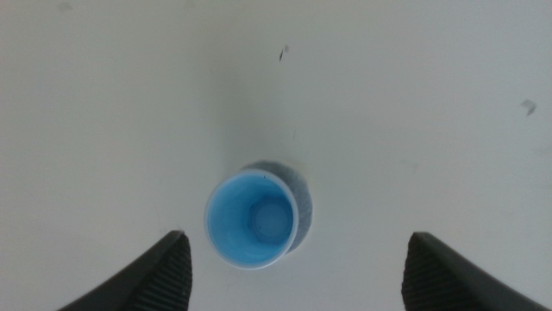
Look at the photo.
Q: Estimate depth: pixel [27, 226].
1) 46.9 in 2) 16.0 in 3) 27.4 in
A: 2
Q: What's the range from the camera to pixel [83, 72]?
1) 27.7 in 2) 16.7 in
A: 2
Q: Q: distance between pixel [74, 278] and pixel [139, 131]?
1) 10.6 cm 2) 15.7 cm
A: 2
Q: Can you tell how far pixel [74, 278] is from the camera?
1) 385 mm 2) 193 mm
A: 1
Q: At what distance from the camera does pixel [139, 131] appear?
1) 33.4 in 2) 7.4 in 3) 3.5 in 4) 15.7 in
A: 4
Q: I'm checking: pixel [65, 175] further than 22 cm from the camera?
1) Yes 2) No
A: 1
